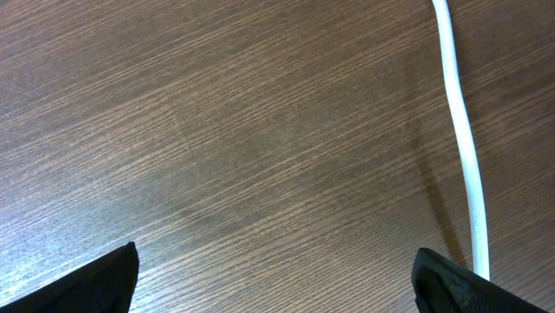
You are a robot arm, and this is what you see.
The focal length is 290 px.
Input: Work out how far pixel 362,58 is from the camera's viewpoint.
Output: Approx. 20.3 cm.
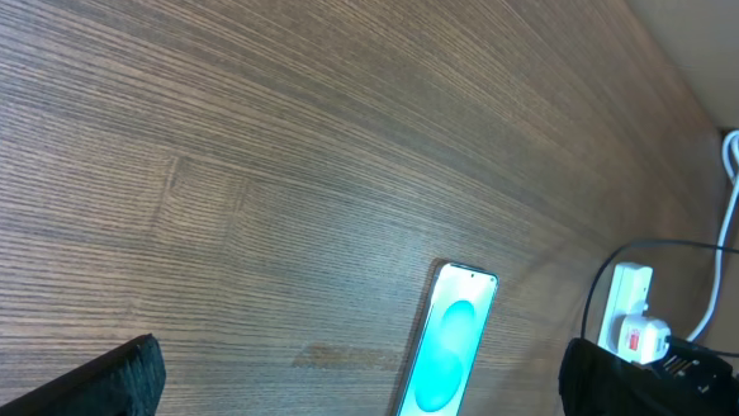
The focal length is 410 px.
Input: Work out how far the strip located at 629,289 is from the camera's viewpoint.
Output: Approx. 47.1 cm.
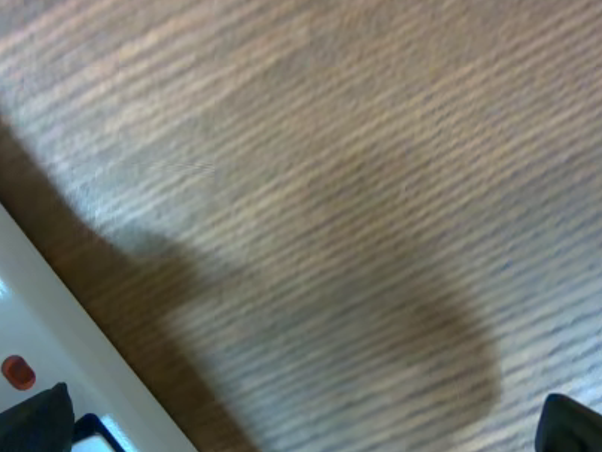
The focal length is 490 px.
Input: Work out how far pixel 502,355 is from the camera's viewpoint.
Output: Approx. 10.5 cm.
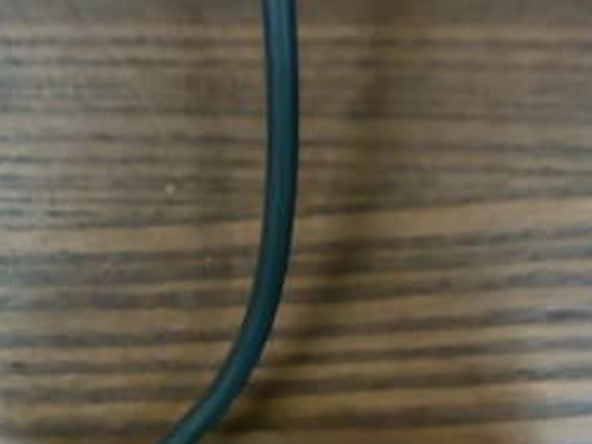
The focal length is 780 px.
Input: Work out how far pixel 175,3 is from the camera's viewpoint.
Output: Approx. 10.6 cm.
